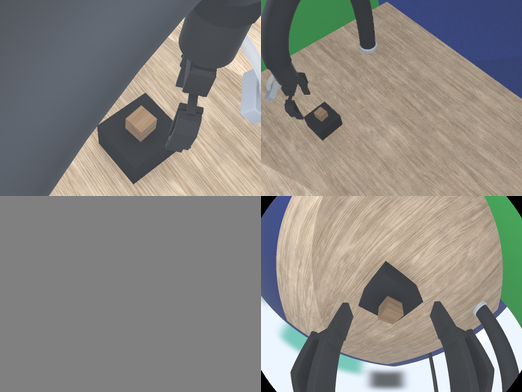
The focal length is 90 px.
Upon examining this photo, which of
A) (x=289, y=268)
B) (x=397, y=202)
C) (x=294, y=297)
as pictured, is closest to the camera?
(x=397, y=202)

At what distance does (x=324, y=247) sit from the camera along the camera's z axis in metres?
0.172

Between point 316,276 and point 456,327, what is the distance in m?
0.337

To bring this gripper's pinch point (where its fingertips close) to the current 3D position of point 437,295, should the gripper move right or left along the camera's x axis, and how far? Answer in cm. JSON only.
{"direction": "right", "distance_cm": 14.6}

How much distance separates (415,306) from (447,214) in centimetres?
22.8

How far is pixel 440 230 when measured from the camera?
15.7 centimetres

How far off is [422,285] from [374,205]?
230 mm

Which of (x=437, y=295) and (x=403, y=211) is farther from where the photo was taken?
(x=437, y=295)

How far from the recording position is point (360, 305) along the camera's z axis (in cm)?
19.5

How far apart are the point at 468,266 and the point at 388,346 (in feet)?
1.833

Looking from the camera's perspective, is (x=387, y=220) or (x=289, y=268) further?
(x=289, y=268)

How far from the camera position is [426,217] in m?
0.142

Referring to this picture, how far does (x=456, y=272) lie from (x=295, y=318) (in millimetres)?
879

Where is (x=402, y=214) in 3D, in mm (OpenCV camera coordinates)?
(22, -161, 141)

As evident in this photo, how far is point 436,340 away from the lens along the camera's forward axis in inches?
19.64

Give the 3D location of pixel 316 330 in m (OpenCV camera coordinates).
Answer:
(-0.472, 0.228, 0.428)

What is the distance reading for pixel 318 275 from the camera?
0.709 feet

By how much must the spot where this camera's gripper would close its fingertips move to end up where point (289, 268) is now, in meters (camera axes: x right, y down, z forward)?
(-0.369, -0.111, 0.078)

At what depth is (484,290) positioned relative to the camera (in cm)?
26.3

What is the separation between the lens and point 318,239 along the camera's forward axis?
0.511ft

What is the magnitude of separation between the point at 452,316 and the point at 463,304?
7.5 centimetres

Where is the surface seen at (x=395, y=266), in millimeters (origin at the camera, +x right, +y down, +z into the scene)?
(9, -66, 214)

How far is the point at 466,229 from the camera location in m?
0.143

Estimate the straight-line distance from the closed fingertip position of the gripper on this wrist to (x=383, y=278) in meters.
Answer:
0.069

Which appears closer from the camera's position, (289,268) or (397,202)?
(397,202)

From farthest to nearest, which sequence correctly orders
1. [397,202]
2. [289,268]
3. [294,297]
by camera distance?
[294,297] → [289,268] → [397,202]
